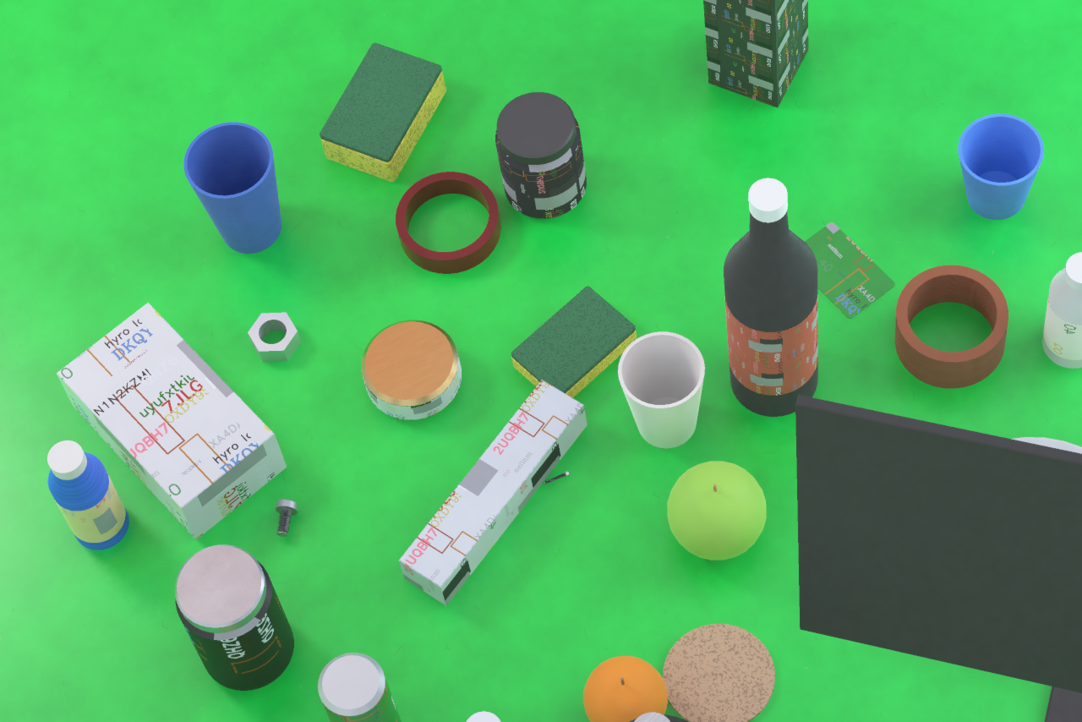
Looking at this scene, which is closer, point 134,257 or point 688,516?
point 688,516

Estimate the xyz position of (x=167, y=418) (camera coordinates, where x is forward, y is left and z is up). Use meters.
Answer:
(2.391, 0.318, -0.049)

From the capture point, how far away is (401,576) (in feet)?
7.781

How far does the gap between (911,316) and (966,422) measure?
0.357 ft

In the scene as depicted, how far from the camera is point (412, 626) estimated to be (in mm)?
2349

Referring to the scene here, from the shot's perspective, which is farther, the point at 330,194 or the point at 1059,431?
the point at 330,194

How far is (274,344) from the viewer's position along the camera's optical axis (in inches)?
97.12

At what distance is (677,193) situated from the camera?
99.54 inches

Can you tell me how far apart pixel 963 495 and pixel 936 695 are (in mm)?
429

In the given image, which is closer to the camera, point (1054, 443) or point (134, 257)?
point (1054, 443)

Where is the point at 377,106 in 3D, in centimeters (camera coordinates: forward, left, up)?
(255.3, 14.9, 23.1)

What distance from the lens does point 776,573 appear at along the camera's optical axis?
2.342 meters

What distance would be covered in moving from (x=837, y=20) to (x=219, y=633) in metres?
0.838

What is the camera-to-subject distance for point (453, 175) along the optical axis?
2.530 metres

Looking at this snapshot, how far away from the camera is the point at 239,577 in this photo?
2236mm

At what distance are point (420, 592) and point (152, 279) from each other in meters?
0.404

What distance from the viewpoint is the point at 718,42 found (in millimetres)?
2514
